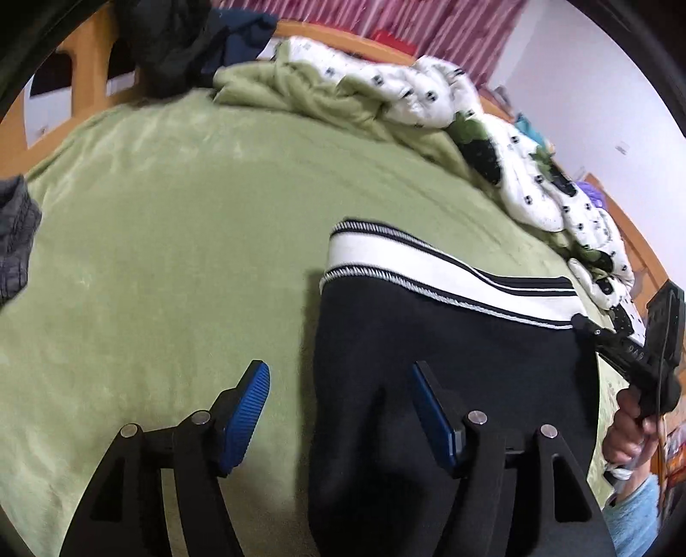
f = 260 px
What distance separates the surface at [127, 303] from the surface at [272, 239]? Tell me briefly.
About 143mm, straight-line.
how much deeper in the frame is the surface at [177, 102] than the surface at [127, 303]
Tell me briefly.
Roughly 251mm.
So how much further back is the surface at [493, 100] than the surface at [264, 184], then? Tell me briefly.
Depth difference is 1083mm.
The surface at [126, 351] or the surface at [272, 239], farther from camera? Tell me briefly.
The surface at [272, 239] is further.
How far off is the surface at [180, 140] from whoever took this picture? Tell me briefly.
307mm or so.
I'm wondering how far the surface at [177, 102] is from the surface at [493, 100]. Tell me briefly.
It's about 2179mm.
